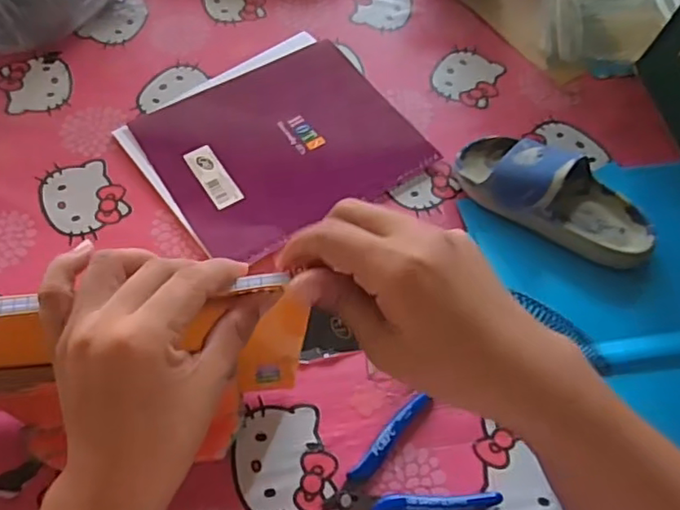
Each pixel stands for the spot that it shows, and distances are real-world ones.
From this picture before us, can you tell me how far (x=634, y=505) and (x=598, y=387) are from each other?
0.196 feet

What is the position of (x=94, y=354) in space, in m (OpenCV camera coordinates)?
(-0.101, 0.041, 0.241)

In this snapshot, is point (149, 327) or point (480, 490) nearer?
point (149, 327)

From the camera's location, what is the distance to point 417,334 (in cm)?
25.9

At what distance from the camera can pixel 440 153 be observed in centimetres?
60.4

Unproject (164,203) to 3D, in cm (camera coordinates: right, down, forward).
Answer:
(-16.5, -4.8, 54.1)

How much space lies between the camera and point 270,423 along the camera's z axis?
0.469 metres

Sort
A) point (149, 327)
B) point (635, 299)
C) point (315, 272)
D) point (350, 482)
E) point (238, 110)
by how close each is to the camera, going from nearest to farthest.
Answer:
1. point (149, 327)
2. point (315, 272)
3. point (350, 482)
4. point (635, 299)
5. point (238, 110)

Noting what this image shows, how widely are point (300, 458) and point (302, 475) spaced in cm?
1.2

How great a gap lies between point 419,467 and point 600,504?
0.619 ft

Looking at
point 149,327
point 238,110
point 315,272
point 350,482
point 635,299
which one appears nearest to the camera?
point 149,327

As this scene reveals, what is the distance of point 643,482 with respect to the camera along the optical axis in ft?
0.968

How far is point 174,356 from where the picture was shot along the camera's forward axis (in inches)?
9.92

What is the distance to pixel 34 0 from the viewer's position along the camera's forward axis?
0.570m

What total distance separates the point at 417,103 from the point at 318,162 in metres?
0.143

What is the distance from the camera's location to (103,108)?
0.580 meters

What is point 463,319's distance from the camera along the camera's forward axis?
0.853 feet

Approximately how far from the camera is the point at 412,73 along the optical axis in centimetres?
66.3

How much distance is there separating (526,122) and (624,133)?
95 millimetres

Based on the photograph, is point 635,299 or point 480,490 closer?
point 480,490

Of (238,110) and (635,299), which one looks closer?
(635,299)

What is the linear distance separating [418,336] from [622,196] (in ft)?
1.308

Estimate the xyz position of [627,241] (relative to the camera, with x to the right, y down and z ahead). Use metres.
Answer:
(0.251, -0.015, 0.565)
